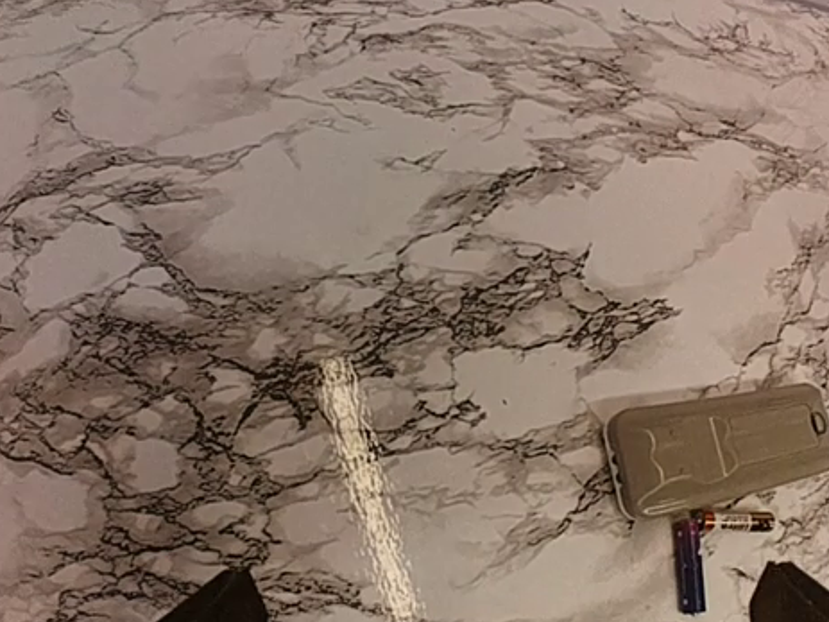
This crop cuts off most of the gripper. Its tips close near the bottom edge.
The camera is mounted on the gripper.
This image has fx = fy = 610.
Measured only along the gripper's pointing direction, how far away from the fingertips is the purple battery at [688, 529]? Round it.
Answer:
0.12 metres along the approach axis.
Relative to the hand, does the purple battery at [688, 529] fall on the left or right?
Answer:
Right, I think.
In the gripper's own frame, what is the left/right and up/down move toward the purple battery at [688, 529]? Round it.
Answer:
Shift 0.08 metres right and 0.11 metres down.
